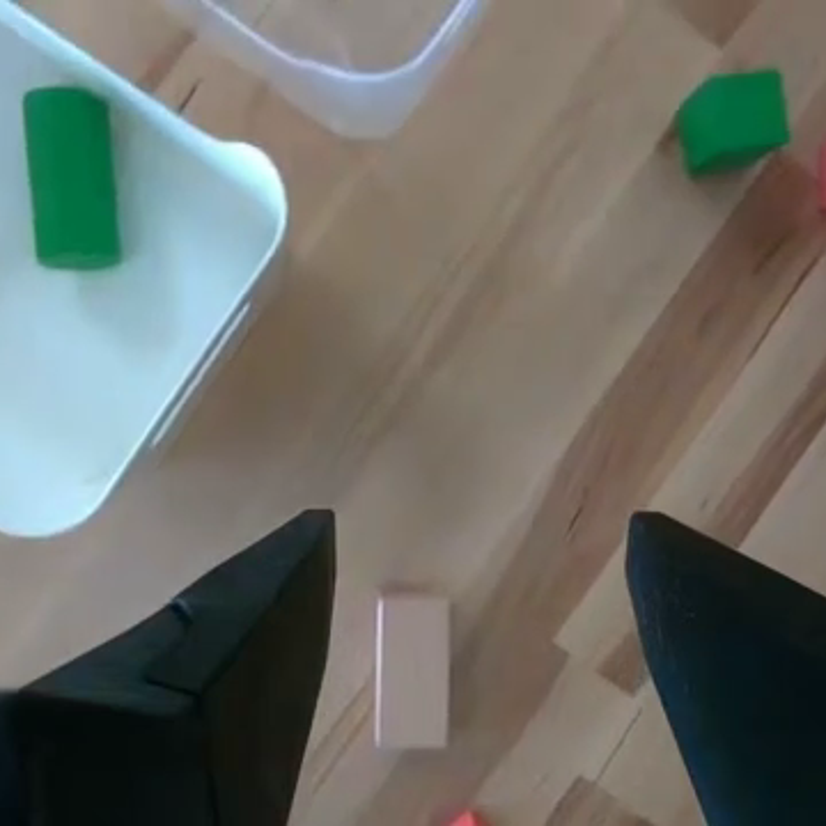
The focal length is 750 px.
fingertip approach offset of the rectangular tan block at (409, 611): 163 mm.
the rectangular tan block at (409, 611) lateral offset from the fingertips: Left by 18 mm.
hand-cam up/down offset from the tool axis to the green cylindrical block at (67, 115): Up by 68 mm.
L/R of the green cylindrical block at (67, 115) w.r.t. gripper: Left.
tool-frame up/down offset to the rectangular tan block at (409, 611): Down by 122 mm.
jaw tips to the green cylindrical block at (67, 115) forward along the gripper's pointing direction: 194 mm.
